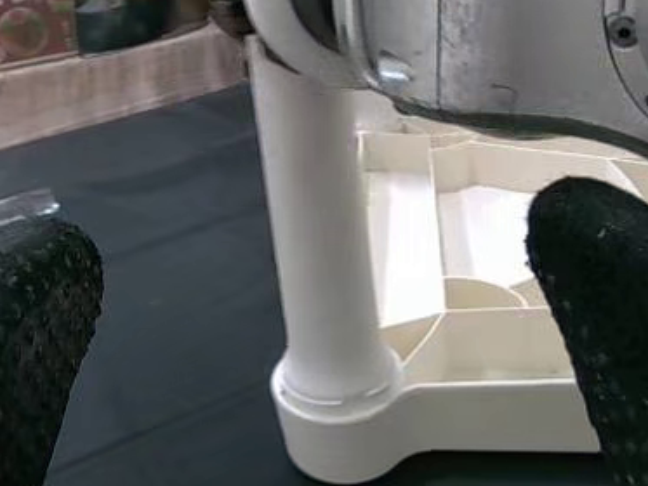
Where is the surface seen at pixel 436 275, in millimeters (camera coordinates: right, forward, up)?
(60, 387, -16)

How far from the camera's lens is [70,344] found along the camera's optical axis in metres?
0.089

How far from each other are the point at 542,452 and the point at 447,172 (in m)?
0.248

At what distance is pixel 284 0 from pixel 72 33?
114.6 cm

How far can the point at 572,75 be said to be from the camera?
0.118 m

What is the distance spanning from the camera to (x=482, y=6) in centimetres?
12.2

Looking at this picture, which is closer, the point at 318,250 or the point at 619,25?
the point at 619,25

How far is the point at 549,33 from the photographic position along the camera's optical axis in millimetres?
117

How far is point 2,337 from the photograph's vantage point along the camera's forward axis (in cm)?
6.9

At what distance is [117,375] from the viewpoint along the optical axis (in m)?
0.360

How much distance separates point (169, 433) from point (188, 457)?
0.019 meters

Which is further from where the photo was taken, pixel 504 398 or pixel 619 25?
pixel 504 398

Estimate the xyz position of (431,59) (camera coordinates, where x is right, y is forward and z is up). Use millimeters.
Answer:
(21, 135, 35)

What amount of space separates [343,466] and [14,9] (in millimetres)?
1127

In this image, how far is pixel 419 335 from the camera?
31.2 centimetres

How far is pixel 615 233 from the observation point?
0.285 ft

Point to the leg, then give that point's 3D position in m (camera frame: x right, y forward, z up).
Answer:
(325, 252), at (0.000, 0.251, -0.003)

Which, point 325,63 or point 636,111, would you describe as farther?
point 325,63
